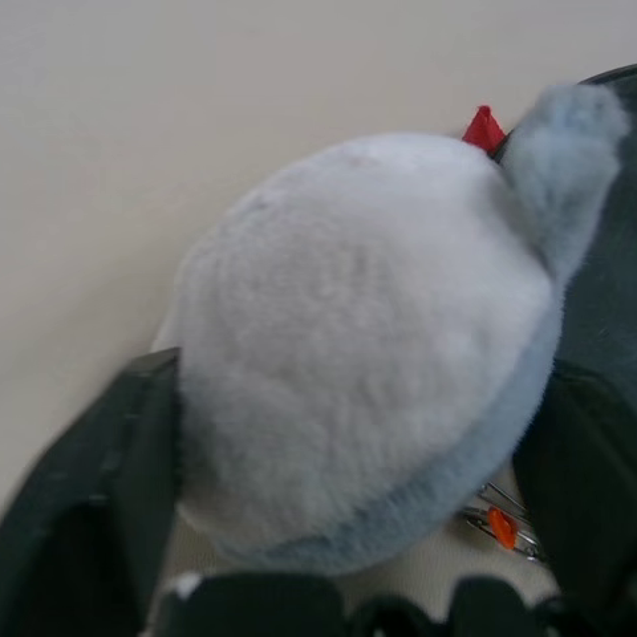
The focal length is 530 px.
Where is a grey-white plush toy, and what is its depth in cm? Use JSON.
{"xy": [354, 347], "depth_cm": 7.1}
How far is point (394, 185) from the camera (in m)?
0.081
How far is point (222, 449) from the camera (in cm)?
8.1
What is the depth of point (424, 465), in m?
0.067
